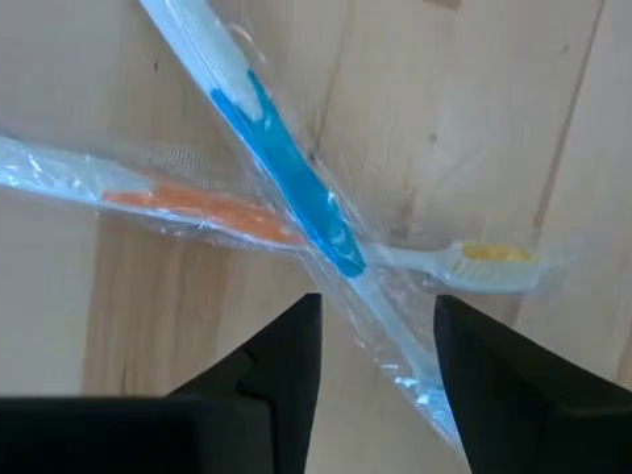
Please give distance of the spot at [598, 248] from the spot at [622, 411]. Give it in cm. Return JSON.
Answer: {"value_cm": 11.2}
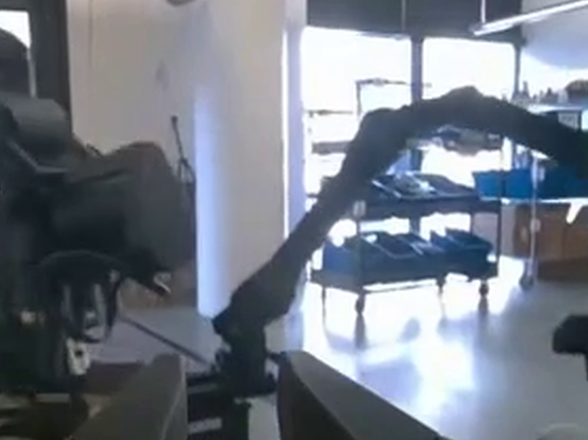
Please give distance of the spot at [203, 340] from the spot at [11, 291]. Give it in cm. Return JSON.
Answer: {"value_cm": 395.9}
